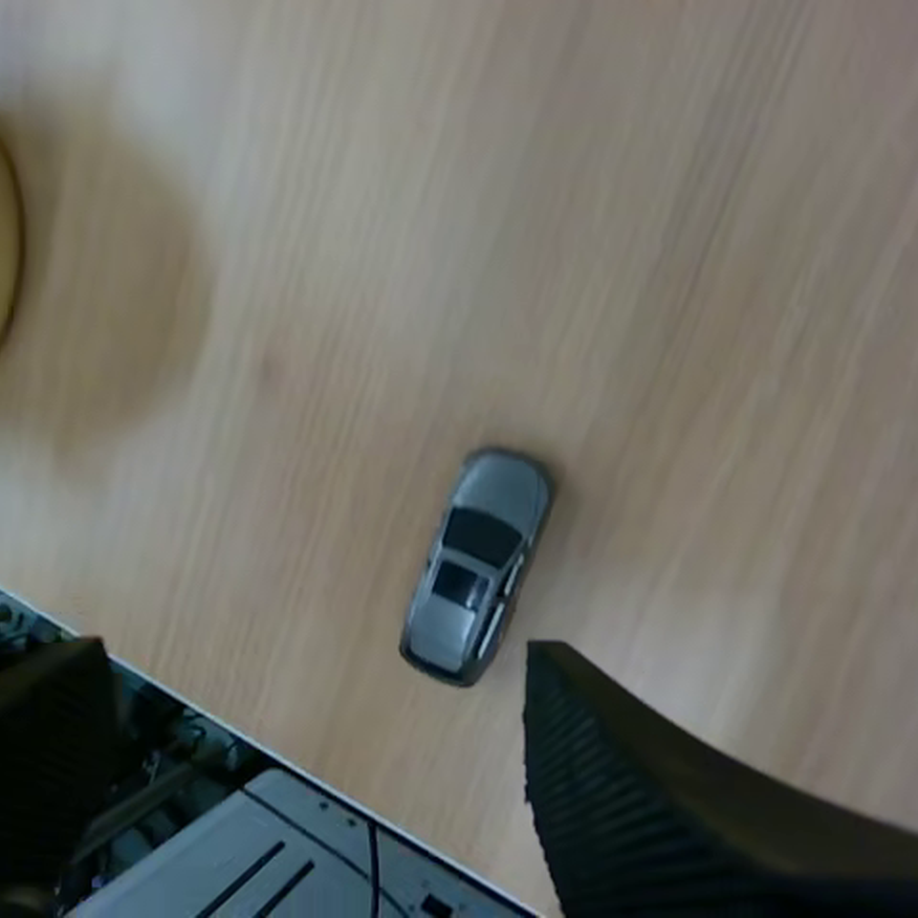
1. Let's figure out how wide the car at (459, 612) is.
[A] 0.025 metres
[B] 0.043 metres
A
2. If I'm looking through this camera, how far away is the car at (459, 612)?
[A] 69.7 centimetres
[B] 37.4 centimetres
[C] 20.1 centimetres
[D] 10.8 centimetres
C
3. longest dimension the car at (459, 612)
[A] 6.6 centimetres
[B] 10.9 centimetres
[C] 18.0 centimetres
A
